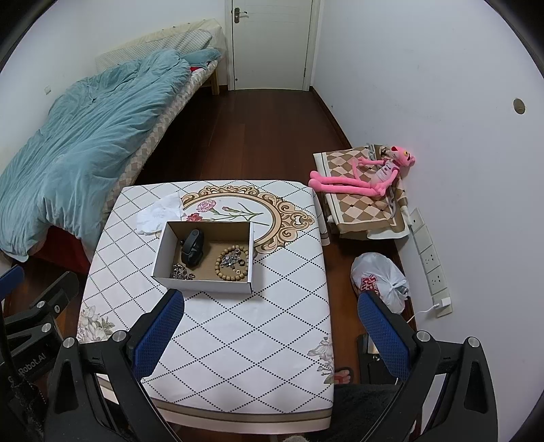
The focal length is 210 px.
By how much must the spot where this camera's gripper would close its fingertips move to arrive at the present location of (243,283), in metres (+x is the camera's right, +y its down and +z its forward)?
(-0.044, 0.046, 0.197)

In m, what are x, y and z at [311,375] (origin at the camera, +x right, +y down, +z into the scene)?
(0.073, 0.254, 0.301)

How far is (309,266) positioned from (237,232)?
16.0 cm

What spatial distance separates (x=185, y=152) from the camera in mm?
1300

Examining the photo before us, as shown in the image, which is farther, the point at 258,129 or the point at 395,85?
the point at 258,129

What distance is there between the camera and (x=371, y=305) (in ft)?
0.290

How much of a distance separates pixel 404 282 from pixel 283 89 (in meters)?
2.285

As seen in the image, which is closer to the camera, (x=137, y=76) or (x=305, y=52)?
(x=137, y=76)

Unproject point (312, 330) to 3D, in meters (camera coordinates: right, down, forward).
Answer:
(0.077, 0.181, 0.348)

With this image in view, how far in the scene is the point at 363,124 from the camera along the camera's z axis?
1056 millimetres

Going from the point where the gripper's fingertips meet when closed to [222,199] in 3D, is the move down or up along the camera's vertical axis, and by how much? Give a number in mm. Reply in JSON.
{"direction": "up", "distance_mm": 114}

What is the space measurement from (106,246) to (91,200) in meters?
0.133

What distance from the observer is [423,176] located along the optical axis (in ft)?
2.083

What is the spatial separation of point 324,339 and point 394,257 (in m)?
0.719

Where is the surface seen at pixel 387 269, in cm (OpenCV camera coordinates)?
(45.8, 14.9, 72.3)

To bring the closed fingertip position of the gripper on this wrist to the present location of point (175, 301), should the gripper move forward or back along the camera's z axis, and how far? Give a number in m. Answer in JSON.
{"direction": "back", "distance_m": 0.033}

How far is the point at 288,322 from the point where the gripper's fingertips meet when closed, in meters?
0.263

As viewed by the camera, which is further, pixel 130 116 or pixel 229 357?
pixel 130 116

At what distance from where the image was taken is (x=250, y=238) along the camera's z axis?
14.47 inches

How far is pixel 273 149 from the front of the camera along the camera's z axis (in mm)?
1339

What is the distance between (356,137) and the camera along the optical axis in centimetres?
118.9

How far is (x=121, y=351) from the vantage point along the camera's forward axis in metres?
0.053

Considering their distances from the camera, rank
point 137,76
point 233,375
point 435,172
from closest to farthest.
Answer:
point 233,375
point 435,172
point 137,76

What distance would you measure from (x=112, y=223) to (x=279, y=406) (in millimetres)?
581

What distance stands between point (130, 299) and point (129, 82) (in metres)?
1.612

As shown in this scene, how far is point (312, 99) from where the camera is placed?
188.3 cm

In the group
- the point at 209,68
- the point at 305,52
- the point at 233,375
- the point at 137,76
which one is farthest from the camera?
the point at 305,52
